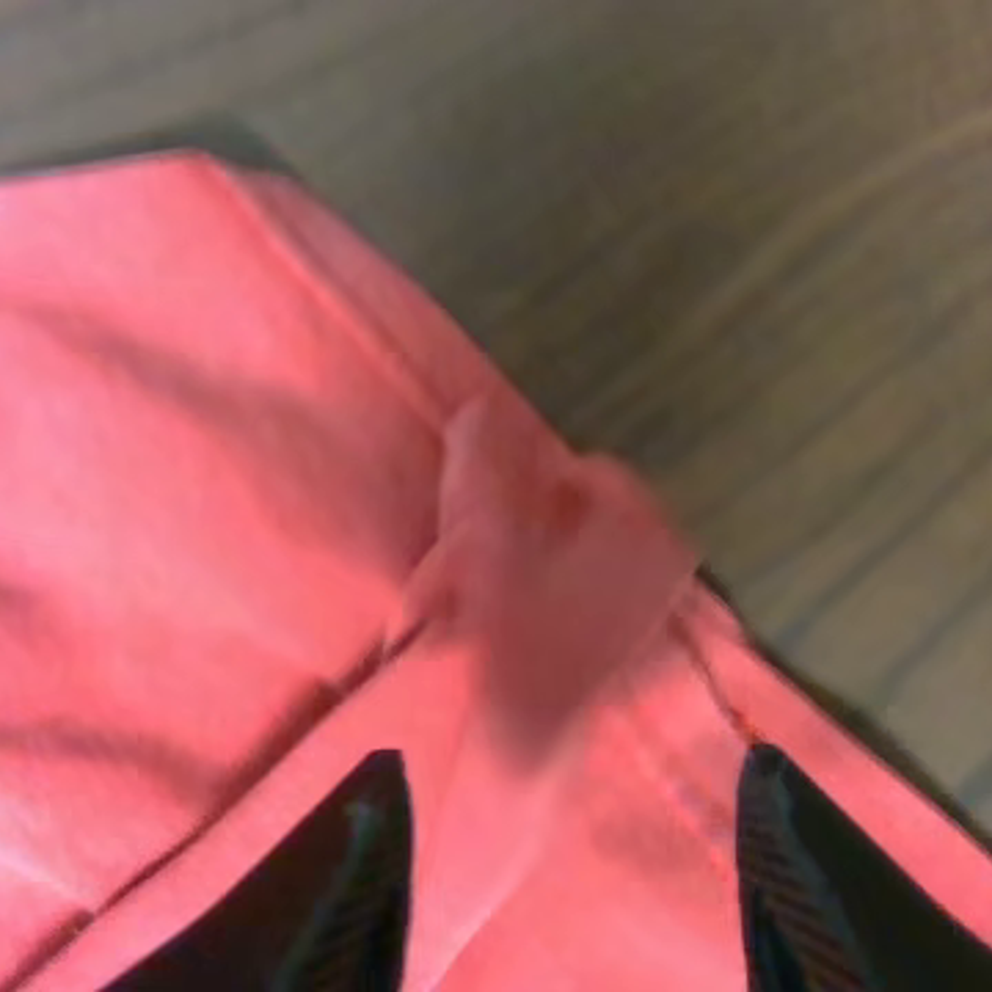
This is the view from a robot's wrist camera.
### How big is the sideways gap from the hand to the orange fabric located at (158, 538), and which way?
Left by 3.1 inches.

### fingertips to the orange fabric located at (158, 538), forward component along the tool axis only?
3.2 inches.

